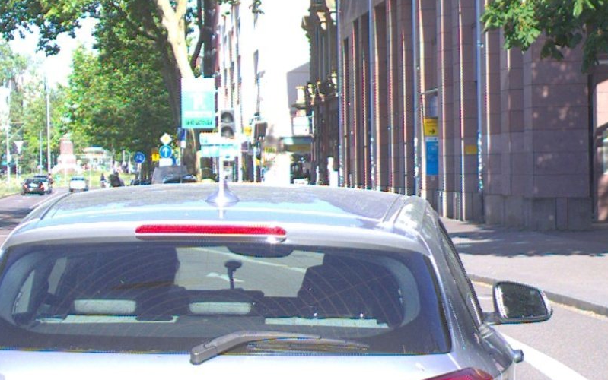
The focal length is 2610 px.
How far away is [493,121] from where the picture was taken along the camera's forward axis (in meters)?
71.0

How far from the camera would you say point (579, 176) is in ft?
190

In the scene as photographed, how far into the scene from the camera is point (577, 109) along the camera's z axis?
2279 inches

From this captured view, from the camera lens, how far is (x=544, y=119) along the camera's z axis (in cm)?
6166

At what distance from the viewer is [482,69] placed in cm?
7091

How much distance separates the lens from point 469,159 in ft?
245

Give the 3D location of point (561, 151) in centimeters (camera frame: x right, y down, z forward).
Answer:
(574, -85, 5790)

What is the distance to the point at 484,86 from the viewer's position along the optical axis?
2794 inches

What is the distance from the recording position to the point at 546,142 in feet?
202

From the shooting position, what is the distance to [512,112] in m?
65.4
